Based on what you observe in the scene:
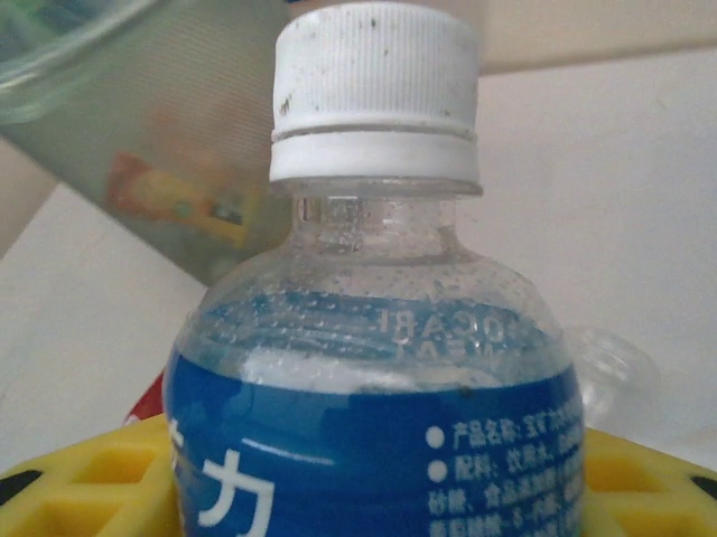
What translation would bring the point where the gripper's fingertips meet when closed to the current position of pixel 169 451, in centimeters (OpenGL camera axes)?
(-3.0, 0.5, 2.6)

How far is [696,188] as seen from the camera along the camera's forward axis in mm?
374

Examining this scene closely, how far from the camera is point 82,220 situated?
2.146 ft

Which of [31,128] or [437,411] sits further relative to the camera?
[31,128]

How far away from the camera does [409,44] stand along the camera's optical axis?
0.216 ft

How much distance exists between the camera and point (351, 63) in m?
0.066

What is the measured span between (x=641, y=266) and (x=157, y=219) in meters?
0.390

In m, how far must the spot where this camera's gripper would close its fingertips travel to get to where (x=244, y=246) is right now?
0.320

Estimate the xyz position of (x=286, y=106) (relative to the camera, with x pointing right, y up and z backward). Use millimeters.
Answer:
(-12, 27, -72)

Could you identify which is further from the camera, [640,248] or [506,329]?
[640,248]

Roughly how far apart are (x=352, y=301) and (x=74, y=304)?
0.604m

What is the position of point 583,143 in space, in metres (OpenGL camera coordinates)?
(0.227, 0.125, -0.437)

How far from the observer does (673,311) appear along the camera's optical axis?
0.326m

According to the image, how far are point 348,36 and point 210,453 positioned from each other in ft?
0.201

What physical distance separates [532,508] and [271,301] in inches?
1.71

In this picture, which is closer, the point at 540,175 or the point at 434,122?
the point at 434,122

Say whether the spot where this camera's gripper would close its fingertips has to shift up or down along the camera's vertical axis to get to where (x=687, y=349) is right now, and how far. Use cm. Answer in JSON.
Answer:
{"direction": "down", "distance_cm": 2.4}

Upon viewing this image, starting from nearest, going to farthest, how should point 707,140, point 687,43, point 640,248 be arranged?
point 640,248, point 707,140, point 687,43

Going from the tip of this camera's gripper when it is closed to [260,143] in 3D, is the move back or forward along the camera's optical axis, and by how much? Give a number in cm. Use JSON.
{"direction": "forward", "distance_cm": 23.2}

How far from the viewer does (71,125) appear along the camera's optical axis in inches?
10.25

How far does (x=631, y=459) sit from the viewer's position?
6.9 cm

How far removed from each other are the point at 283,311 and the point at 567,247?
0.375 meters

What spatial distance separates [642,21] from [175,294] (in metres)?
0.579

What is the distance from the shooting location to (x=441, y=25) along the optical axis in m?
0.068

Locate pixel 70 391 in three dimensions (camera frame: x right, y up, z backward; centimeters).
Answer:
(-31.0, -13.3, -47.2)

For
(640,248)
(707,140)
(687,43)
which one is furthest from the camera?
(687,43)

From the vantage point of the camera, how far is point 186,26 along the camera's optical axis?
246mm
